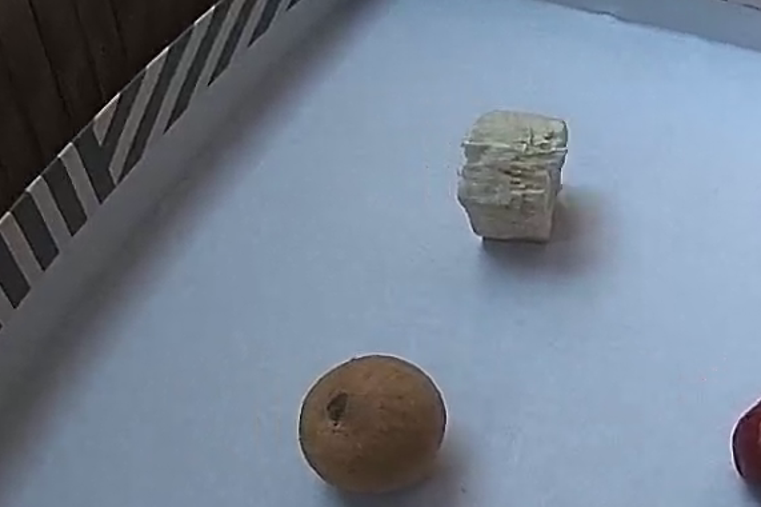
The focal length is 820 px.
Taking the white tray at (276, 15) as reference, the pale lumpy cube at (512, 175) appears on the right side in the photo.
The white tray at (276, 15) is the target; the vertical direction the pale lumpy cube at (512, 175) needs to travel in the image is up.
